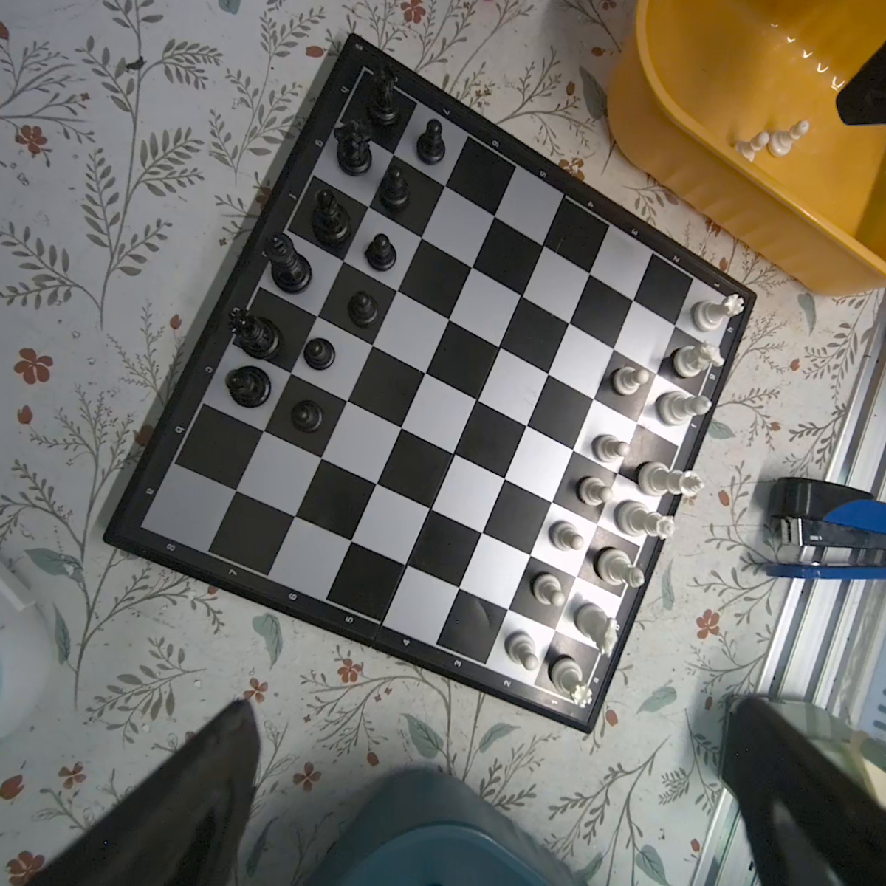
Input: Which side edge of the image, left or right, would the floral cloth @ 32,170 reach if pushed sideways along the longest route out?
Output: Right
Input: Would you need to subtract from the floral cloth @ 32,170's x-coordinate to reach the centre's x?
Output: No
